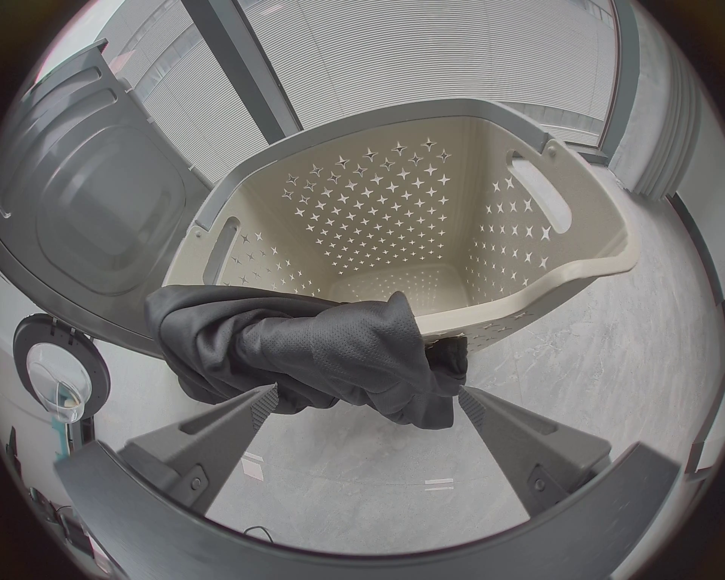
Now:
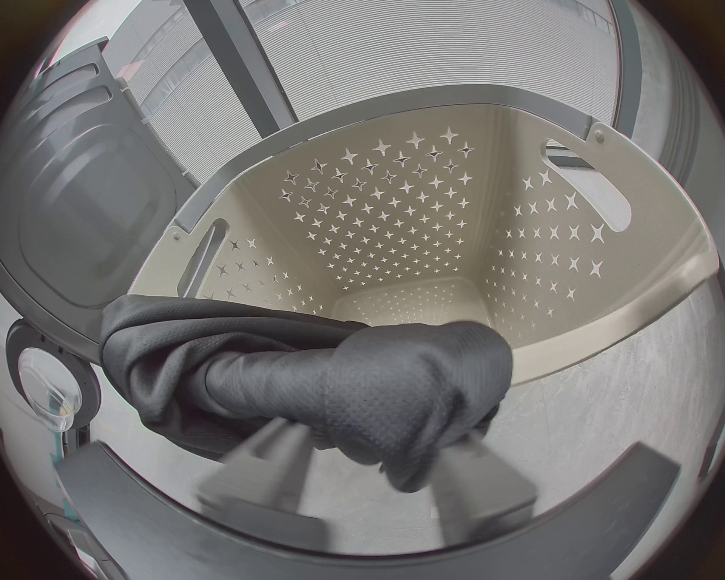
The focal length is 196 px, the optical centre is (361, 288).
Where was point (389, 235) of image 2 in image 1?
[378, 227]
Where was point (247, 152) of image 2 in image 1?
[253, 158]
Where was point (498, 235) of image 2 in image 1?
[474, 228]
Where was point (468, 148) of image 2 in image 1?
[445, 155]
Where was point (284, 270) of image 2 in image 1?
[287, 258]
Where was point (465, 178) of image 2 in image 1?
[443, 179]
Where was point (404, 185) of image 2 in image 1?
[390, 185]
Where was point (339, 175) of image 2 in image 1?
[333, 177]
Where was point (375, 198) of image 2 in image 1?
[365, 196]
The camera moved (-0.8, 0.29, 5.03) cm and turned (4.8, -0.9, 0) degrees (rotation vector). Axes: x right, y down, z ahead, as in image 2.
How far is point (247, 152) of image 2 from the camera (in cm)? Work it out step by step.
Same point in image 1: (253, 158)
Lens distortion: too large to triangulate
Estimated depth: about 18.5 cm
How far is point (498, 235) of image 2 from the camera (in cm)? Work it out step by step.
Same point in image 1: (474, 228)
Lens distortion: too large to triangulate
Estimated depth: about 24.8 cm
